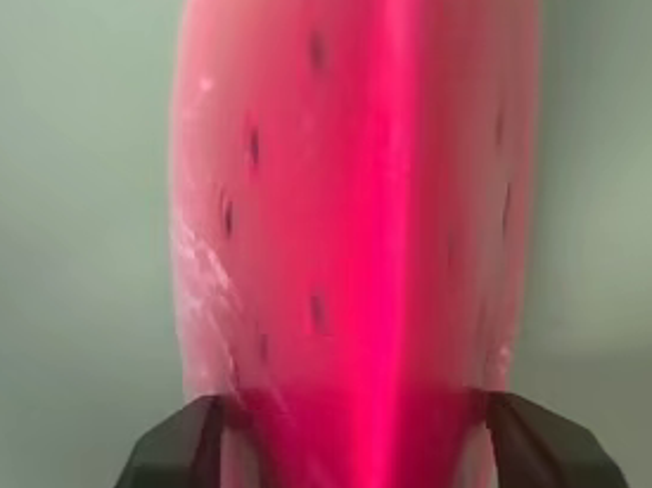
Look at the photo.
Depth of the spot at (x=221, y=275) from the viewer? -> 12.1 cm.
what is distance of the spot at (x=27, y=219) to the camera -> 13.3 cm.
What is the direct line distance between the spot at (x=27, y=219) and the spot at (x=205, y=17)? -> 3.8 cm.
